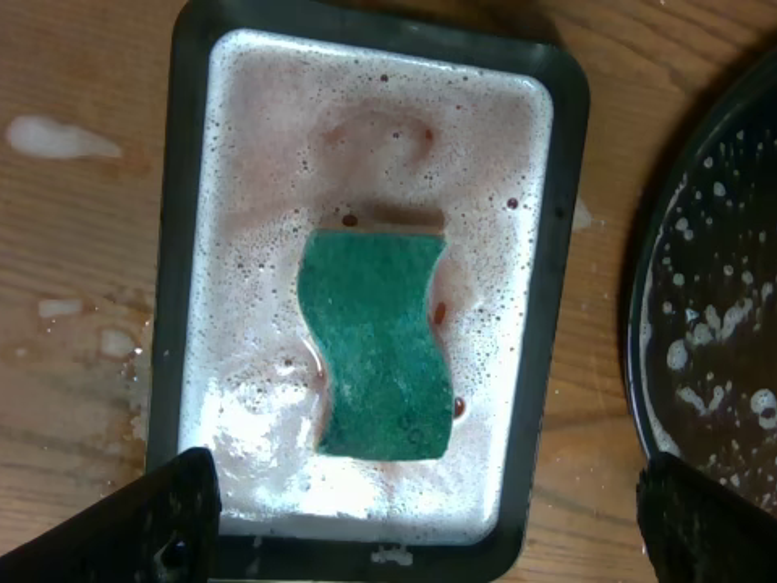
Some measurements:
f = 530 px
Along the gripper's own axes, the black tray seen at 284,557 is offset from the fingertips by 7.6 cm to the left, 17.0 cm down and 11.2 cm forward.
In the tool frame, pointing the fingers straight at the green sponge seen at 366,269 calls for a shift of 3.0 cm to the left and 2.9 cm down.
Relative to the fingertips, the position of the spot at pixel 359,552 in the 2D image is lower.
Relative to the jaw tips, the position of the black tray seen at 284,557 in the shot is lower.
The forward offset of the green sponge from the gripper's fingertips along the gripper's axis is 16.1 cm.
